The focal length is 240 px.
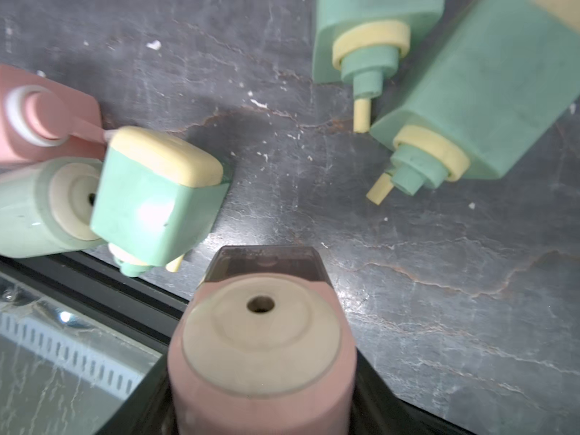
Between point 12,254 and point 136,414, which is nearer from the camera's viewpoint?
point 136,414

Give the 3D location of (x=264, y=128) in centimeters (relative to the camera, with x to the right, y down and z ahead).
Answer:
(-2.2, -6.6, 19.1)

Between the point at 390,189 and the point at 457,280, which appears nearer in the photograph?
the point at 390,189

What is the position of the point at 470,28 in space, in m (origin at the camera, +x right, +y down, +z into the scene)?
(0.072, -0.071, 0.107)

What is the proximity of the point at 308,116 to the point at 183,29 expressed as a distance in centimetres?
11.9

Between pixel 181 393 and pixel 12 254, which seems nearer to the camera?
pixel 181 393

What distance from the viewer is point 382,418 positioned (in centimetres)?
6.6

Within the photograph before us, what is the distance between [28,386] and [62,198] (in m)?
0.276

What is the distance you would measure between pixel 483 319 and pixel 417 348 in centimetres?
5.1

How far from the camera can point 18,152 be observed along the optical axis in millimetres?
132

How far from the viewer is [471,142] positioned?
0.370 feet

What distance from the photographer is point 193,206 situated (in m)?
0.136

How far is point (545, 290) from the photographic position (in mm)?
199

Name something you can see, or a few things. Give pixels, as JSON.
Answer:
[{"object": "pink sharpener", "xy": [259, 338]}]

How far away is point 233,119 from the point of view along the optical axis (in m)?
0.191

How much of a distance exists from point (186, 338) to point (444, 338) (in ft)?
0.706

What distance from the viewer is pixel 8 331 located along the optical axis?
23.1 centimetres

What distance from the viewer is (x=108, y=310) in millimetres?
224
